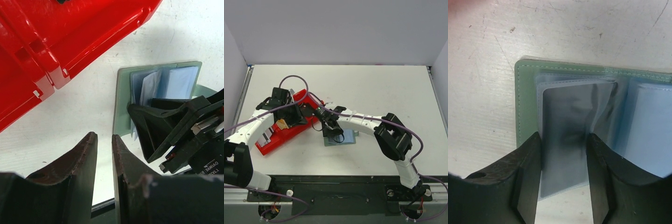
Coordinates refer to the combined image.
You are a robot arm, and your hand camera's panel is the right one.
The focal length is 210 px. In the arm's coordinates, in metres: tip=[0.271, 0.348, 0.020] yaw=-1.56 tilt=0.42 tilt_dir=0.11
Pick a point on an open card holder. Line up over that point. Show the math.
Open card holder: at (526, 102)
Spot straight below the gripper: (564, 136)
Gap right in the image: about -0.028 m
Gap up in the image: about 0.021 m
Image right, in the arm's axes = (cos(yaw), sin(yaw)) = (cos(-1.56), sin(-1.56)) = (0.011, -1.000)
Image up, in the arm's axes = (-sin(yaw), cos(yaw)) = (1.000, 0.011)
Move = gap right * image right + gap up * image up = -0.028 * (0.011, -1.000) + 0.021 * (1.000, 0.011) = (0.021, 0.028) m
New position = tip + move = (0.271, 0.348) + (0.021, 0.028) = (0.292, 0.376) m
Distance to move = sqrt(0.021^2 + 0.028^2) = 0.035 m
Lined up before moving (within 0.02 m)? 0.035 >= 0.02, so no
